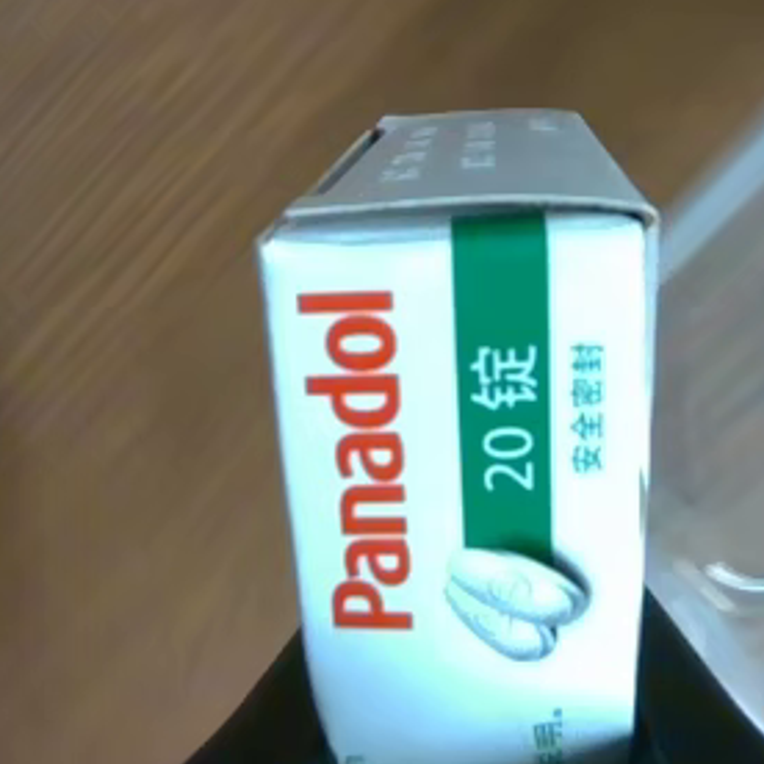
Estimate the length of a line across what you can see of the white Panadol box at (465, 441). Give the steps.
Real span ~ 2.3 cm
Edge pixels: (284, 445), (647, 437)
Apparent span = sqrt((647 - 284)**2 + (445 - 437)**2) = 363 px
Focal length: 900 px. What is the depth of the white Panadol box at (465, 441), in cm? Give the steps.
Distance from the camera = focal length * real span / apparent span = 900 * 2.3 / 363 = 5.7 cm
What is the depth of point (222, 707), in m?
0.297
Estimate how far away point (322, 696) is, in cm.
6.4
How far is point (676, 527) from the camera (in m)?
0.282
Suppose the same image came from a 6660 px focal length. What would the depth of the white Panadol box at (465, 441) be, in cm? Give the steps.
Distance from the camera = focal length * real span / apparent span = 6660 * 2.3 / 363 = 42.2 cm
